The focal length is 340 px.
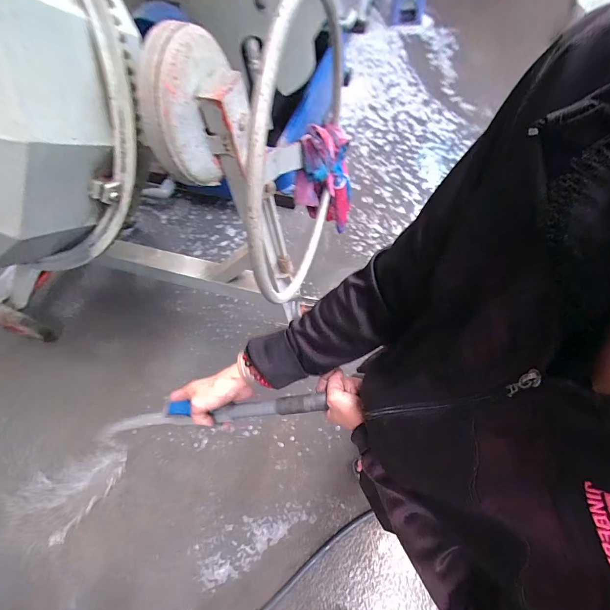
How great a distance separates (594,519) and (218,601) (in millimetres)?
1373

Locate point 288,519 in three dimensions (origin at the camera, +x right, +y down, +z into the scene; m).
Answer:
(-0.056, 0.784, 1.176)

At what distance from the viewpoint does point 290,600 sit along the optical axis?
3.419 ft

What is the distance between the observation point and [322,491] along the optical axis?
47.76 inches

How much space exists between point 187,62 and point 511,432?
77.6 cm

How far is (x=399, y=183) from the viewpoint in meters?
2.087

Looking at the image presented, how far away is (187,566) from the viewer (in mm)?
1158

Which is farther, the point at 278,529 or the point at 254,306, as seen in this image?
the point at 254,306

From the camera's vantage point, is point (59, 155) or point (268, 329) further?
point (268, 329)

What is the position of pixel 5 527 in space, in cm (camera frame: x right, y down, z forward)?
(-108.9, 82.6, 128.5)

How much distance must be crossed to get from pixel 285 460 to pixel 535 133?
1323mm

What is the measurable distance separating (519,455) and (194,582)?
1.386 metres

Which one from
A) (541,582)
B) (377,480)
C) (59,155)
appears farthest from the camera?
(59,155)

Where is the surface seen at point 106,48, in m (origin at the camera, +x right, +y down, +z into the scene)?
(-0.359, -0.466, 0.724)

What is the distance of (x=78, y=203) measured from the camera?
81.7cm

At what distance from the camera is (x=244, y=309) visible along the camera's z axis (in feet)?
5.439

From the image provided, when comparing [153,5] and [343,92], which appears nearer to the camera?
[153,5]

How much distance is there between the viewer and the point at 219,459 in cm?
130.5

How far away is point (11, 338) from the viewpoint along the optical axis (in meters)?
1.861

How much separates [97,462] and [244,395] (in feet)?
4.134

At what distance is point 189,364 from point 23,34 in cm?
120.7

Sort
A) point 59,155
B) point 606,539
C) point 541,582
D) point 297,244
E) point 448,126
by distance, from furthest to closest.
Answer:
point 448,126 → point 297,244 → point 59,155 → point 541,582 → point 606,539

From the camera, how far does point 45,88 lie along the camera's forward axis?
2.248ft
